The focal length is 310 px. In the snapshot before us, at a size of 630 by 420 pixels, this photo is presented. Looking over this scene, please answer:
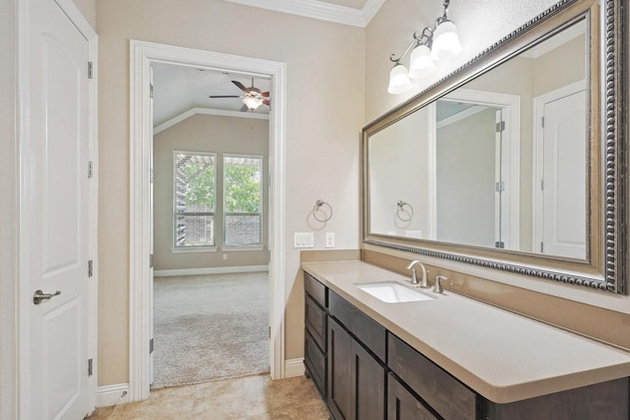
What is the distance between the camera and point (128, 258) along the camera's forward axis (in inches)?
83.1

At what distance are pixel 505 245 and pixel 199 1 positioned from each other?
2.53m

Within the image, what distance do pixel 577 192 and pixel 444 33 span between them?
38.7 inches

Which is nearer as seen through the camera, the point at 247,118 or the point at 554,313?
the point at 554,313

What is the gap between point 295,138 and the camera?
2.47 meters

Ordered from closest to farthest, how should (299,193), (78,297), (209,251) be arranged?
(78,297) < (299,193) < (209,251)

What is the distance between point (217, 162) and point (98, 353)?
4794 mm

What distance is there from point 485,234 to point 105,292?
231 centimetres

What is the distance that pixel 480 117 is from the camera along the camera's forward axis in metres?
1.48

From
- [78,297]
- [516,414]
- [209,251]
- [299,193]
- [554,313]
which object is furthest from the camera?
[209,251]

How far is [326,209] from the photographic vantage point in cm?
256

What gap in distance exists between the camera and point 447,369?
0.87m

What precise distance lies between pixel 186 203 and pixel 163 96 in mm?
2184

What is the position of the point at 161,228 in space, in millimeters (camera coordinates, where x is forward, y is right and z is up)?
(6090, -3000, -370)

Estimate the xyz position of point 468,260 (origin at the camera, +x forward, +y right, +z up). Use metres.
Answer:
(1.50, 0.74, -0.24)

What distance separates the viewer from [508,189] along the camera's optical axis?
1316mm

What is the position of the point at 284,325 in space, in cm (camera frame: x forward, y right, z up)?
(244, -24, -90)

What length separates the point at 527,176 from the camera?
1231 mm

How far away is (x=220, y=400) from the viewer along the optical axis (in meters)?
2.12

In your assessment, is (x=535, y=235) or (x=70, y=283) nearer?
(x=535, y=235)

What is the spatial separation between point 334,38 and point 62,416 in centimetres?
309

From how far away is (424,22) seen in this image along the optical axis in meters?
1.88

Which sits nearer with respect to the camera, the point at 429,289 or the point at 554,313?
the point at 554,313
